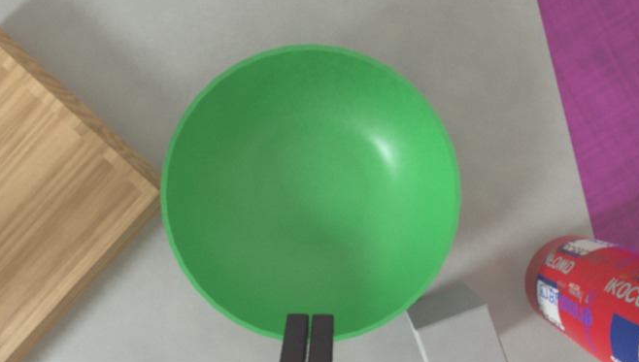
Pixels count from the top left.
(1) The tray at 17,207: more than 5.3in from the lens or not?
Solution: yes
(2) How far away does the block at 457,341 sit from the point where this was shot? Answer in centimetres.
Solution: 21.7cm
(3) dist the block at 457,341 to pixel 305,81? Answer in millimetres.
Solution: 170mm
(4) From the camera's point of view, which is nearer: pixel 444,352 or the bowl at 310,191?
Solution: pixel 444,352
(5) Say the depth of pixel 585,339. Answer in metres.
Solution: 0.192m
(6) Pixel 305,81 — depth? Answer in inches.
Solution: 9.3in
